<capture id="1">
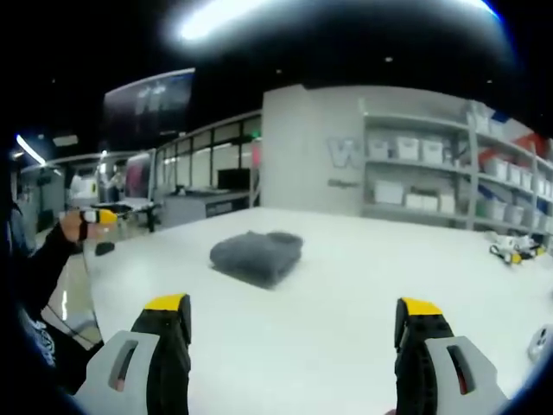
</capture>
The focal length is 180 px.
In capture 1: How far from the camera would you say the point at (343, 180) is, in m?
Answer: 2.68
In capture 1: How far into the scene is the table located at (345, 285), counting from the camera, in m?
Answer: 0.36
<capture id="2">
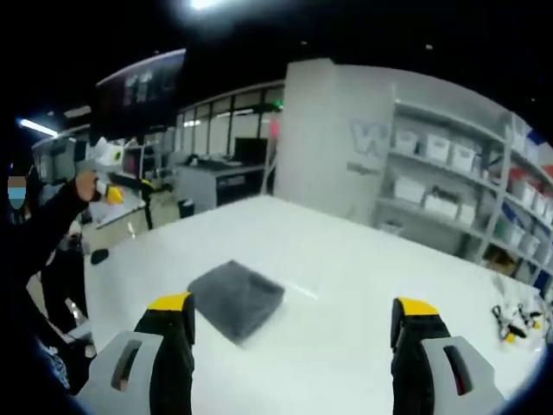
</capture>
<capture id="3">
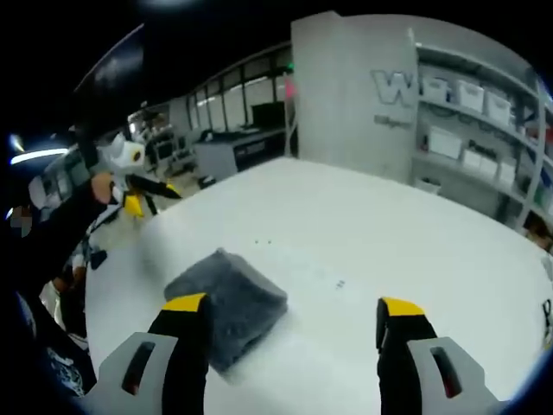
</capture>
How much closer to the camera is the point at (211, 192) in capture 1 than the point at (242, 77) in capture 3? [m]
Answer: 0.75
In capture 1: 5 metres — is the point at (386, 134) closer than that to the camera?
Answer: Yes.
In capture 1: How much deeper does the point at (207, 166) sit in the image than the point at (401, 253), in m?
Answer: 3.93
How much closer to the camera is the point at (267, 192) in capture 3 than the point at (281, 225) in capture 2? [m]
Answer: 0.18
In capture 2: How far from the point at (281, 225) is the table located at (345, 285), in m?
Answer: 0.44
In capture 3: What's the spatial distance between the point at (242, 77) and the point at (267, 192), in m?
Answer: 4.28
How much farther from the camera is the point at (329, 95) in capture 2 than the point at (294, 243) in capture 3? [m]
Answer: 1.76
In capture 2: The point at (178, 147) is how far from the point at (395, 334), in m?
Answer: 6.98
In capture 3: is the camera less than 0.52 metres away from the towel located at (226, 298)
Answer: Yes.
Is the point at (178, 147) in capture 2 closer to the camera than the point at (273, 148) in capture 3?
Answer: No.
